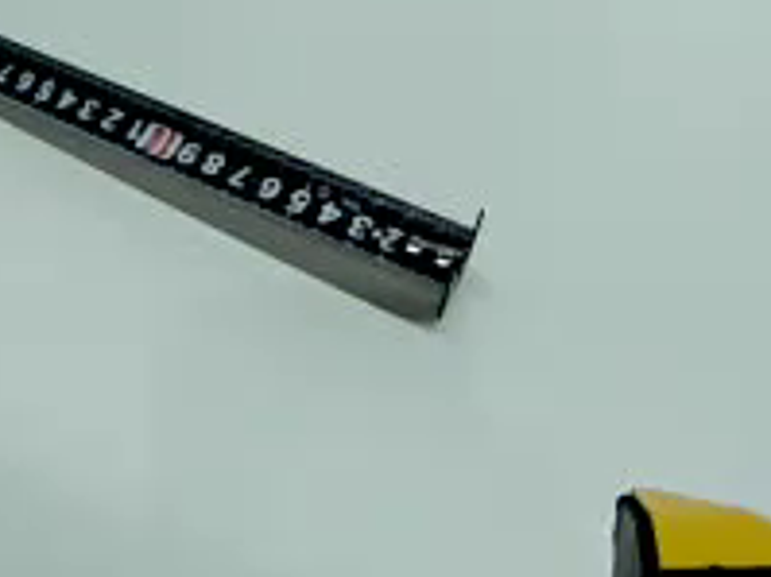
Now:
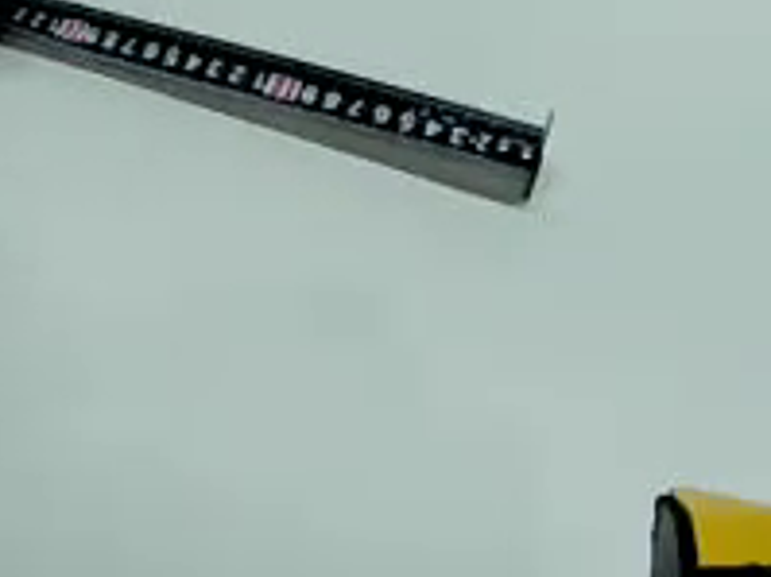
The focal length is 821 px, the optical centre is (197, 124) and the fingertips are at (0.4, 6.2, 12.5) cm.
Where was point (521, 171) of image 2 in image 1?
[434, 281]
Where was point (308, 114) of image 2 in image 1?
[183, 178]
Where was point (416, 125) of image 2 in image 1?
[309, 208]
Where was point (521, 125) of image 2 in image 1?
[442, 223]
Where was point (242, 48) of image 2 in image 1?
[122, 89]
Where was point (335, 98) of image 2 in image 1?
[217, 161]
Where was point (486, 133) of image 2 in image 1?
[395, 227]
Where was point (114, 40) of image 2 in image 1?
out of view
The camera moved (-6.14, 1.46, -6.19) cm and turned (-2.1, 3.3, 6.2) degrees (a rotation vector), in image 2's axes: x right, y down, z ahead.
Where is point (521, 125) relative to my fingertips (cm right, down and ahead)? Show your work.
Match in image 1: (442, 223)
Lens distortion: too large to triangulate
Depth by eye ≈ 28.6 cm
Right of the camera ≈ 11.9 cm
Down from the camera ≈ 0.0 cm
From the fingertips = (right, down, depth) − fingertips = (11.9, 0.0, 28.6) − (0.4, 6.2, 12.5) = (11.5, -6.2, 16.1) cm
Between the fingers? no
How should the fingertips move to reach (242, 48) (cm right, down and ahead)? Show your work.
Match in image 1: (122, 89)
Lens distortion: small
Without the rotation = (122, 89) rotated by (2.1, -3.3, -6.2) degrees = (69, 69)
Disparity in x = 69 − 242 = -173 px
Pixels from centre = 69 − 197 = -128 px
Depth = (focal length × move right − pixels from centre × move ahead) / disparity = (821 × (-6.14) − (-128) × (-6.19)) / (-173) = (-5040.94 − 792.32) / (-173) = -5833.26 / (-173) = 33.7 cm
Right of the camera = (x − centre x) × depth / focal length = (242 − 197) × 33.7 / 821 = 1.8 cm
Down from the camera = (y − centre y) × depth / focal length = (48 − 124) × 33.7 / 821 = -3.1 cm
From the fingertips = (right, down, depth) − fingertips = (1.8, -3.1, 33.7) − (0.4, 6.2, 12.5) = (1.4, -9.3, 21.2) cm
Between the fingers? no
